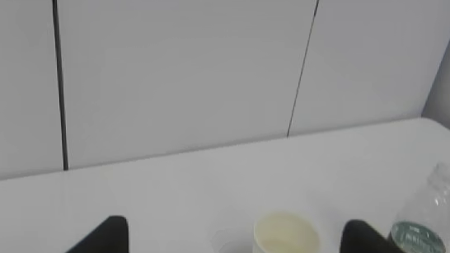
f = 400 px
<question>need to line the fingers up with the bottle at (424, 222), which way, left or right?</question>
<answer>From what I can see, right.</answer>
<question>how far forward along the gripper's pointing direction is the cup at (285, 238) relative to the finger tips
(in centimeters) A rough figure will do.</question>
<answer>Something like 29 cm.</answer>
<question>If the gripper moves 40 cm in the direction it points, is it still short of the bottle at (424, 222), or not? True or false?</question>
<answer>false</answer>
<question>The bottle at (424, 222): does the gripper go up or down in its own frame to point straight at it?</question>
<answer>Go down.</answer>
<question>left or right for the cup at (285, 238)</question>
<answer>Right, that's it.</answer>
